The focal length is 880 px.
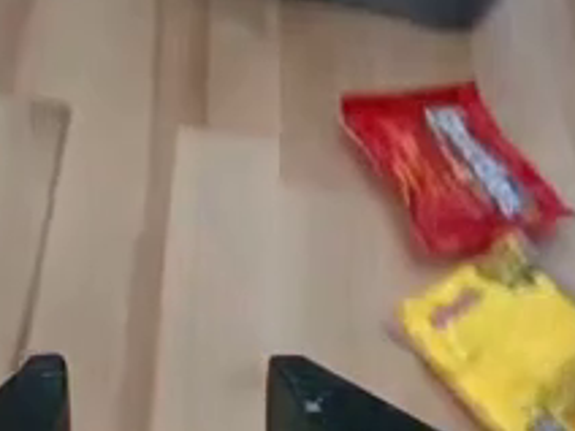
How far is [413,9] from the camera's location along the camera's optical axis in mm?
448

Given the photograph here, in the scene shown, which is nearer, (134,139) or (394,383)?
(394,383)

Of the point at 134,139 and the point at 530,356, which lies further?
the point at 134,139

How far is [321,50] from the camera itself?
41.9 centimetres

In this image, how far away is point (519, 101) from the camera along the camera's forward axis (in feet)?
1.432

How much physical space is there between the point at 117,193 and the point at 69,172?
21 millimetres

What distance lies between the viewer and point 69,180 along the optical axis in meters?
0.329

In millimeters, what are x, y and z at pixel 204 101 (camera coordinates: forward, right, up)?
(377, -36, 48)

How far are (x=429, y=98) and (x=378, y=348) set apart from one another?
0.427 ft

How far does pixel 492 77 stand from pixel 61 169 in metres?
0.216

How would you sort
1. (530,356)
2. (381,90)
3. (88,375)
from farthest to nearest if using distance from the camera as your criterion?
(381,90) → (530,356) → (88,375)

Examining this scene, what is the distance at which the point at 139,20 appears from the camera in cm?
39.7

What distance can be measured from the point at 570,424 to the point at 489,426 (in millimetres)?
25

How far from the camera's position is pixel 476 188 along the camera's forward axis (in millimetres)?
378

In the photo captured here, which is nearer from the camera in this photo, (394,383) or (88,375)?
(88,375)

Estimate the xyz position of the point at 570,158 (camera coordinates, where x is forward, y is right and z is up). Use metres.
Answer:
(0.421, 0.120, 0.025)

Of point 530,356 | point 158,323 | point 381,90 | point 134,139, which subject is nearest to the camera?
point 158,323

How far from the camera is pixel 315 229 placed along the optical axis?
1.150ft

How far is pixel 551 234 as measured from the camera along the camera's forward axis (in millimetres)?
388

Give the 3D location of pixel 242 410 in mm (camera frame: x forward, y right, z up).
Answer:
(292, -16, -65)

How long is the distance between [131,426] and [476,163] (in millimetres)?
189

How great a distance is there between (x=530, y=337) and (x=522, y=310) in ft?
0.036

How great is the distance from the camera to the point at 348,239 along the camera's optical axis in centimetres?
35.3
